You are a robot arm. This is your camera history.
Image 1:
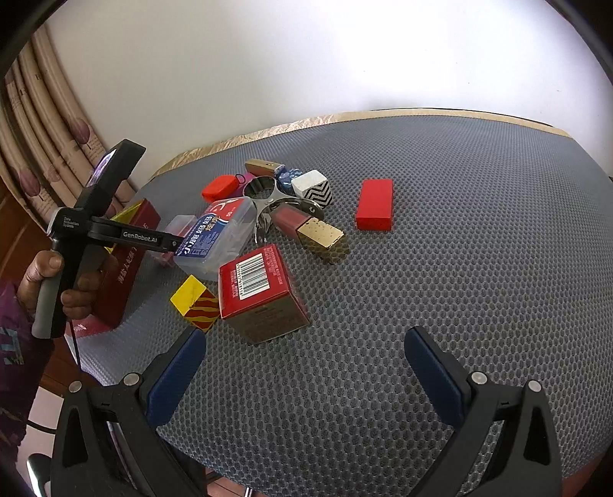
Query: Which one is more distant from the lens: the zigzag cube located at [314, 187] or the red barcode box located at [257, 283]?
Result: the zigzag cube
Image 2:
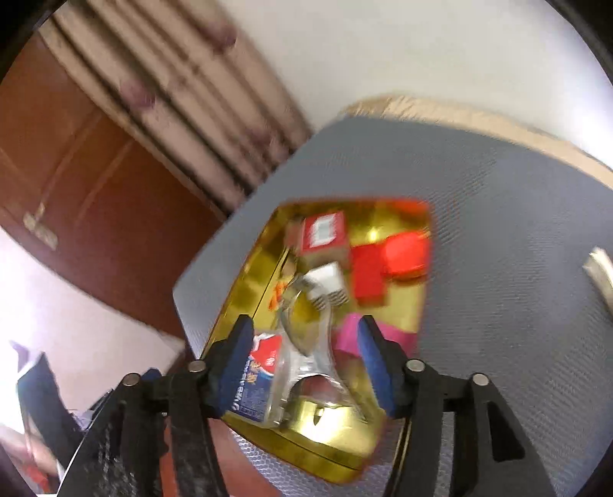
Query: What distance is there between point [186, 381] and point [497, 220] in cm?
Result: 33.1cm
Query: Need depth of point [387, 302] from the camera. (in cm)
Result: 24.8cm
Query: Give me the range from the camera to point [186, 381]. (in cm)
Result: 6.6cm
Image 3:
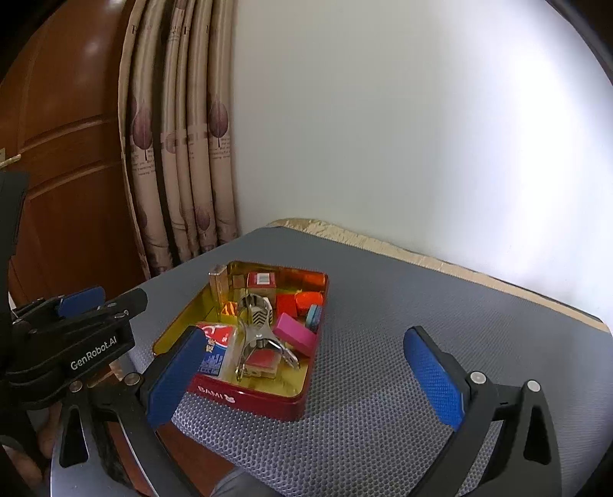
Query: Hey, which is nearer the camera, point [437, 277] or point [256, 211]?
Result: point [437, 277]
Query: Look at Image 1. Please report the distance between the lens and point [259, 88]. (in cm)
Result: 46.1cm
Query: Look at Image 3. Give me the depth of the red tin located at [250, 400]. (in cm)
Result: 21.3cm
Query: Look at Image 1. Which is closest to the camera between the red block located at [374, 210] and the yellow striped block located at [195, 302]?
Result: the yellow striped block
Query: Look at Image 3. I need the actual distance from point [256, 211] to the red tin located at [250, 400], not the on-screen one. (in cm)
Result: 77.0cm
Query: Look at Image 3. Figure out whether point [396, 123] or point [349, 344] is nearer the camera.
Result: point [349, 344]
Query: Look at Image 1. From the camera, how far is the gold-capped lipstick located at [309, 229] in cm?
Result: 22.0cm
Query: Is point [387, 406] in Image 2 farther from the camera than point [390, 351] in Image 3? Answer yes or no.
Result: no
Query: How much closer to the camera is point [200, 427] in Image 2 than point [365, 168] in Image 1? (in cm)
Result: 25.6cm
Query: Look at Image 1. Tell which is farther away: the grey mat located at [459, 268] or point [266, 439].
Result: the grey mat located at [459, 268]
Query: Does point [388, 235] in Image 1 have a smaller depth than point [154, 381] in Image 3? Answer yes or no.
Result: no
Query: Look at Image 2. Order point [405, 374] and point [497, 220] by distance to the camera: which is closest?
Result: point [405, 374]
